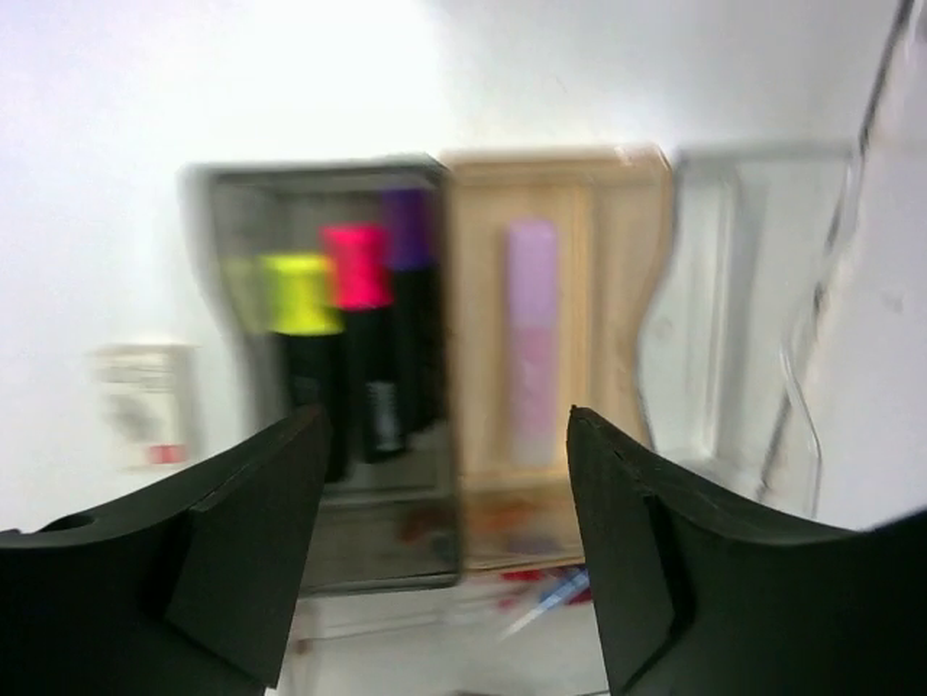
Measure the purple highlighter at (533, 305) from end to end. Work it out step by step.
Real size ≈ 12.2 cm
Endpoints: (531, 219), (537, 465)
Size in the image = sqrt((537 - 531)^2 + (465 - 219)^2) = 246 px
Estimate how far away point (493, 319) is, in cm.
26.1
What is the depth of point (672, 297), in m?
0.281
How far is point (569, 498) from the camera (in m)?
0.283
